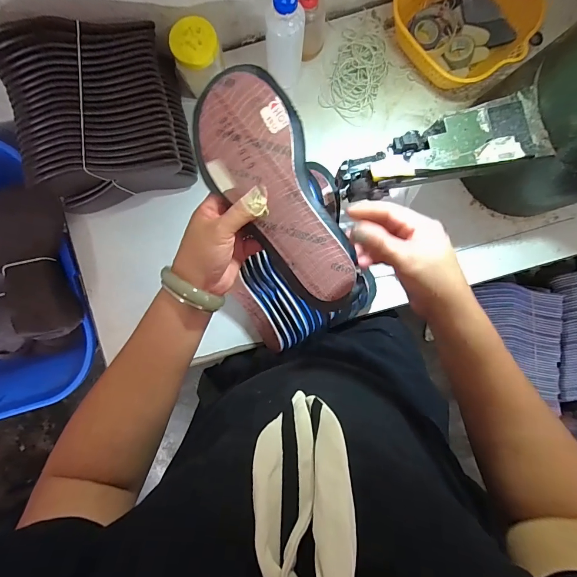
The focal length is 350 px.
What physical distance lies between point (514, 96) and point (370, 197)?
218 millimetres

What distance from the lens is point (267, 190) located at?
332 mm

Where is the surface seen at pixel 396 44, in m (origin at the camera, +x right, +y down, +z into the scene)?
(0.190, -0.433, 0.605)

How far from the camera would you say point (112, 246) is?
2.040 feet

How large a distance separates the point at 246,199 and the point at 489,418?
29.9 cm

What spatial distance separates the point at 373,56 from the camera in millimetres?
590

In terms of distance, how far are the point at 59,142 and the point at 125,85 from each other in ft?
0.411

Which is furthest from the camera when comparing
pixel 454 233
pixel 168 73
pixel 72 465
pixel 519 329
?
pixel 519 329

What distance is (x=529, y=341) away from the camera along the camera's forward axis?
1.072 metres

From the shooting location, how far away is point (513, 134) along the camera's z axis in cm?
42.9

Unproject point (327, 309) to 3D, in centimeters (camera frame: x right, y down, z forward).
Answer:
(6.3, 3.3, 55.9)

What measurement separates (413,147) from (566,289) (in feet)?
3.476

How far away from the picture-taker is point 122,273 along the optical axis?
63.7cm

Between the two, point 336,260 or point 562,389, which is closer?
point 336,260

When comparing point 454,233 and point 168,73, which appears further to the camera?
point 454,233

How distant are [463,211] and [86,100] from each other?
0.616 metres

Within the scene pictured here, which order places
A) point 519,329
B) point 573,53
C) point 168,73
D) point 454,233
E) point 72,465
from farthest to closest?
point 519,329 → point 454,233 → point 168,73 → point 573,53 → point 72,465

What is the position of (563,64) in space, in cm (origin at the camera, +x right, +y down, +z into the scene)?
(31.9, -26.0, 40.3)

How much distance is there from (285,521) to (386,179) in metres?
0.378

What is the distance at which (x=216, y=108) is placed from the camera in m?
0.330

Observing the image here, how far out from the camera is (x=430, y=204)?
610 millimetres

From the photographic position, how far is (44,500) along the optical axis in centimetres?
29.6

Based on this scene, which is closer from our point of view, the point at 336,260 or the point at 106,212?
the point at 336,260
